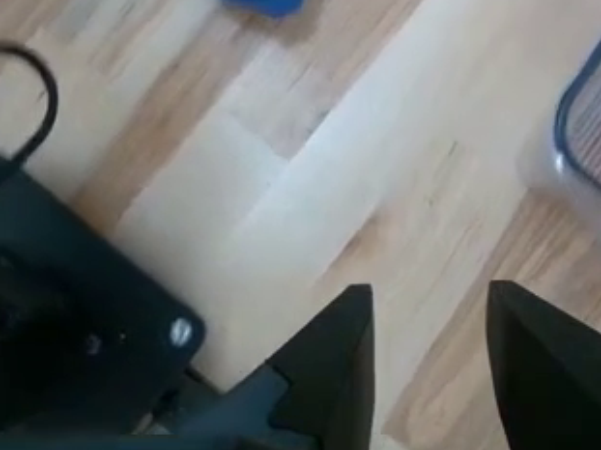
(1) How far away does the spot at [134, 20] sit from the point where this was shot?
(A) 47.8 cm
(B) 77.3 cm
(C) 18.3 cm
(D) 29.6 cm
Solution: (D)
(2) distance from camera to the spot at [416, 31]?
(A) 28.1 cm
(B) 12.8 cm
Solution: (A)
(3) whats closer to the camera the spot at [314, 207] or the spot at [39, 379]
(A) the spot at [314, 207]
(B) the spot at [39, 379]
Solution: (B)
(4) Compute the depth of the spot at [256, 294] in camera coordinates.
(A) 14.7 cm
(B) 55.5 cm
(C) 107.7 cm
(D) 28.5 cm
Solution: (D)
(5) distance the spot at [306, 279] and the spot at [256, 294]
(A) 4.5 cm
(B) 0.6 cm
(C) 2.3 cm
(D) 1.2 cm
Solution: (C)
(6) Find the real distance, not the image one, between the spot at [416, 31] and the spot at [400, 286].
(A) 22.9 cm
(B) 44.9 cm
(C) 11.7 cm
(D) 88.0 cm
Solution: (C)
